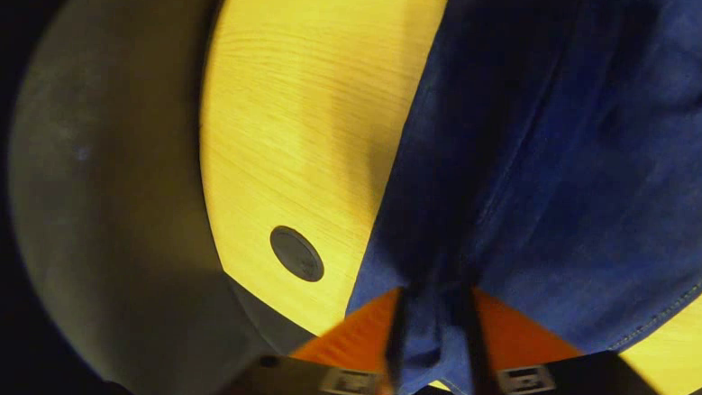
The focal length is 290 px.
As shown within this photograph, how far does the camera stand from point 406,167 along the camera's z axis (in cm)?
10.9

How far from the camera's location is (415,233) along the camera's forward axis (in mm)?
122

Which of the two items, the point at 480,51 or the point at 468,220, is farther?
the point at 468,220

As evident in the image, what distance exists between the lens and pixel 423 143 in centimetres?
9.9

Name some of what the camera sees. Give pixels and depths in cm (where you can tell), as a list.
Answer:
- yellow wooden table (306, 75)
- blue jeans (595, 120): 6.2 cm

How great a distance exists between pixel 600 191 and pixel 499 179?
0.127 ft

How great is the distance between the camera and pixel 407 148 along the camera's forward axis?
10.5 centimetres

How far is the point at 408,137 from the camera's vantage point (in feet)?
0.335

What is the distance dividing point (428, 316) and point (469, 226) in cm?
6.8

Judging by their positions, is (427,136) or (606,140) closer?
(606,140)

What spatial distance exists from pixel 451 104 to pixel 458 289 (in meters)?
0.092

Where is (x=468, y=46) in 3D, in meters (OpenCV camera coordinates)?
(0.034, -0.054, 0.073)

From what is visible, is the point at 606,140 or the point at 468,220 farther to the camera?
the point at 468,220

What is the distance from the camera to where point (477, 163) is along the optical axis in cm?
9.2

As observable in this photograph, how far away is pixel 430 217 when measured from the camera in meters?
0.114

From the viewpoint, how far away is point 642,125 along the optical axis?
52mm

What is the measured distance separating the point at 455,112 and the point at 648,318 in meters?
0.147

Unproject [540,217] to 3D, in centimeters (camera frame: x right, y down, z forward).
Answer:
(6.8, 1.0, 8.8)
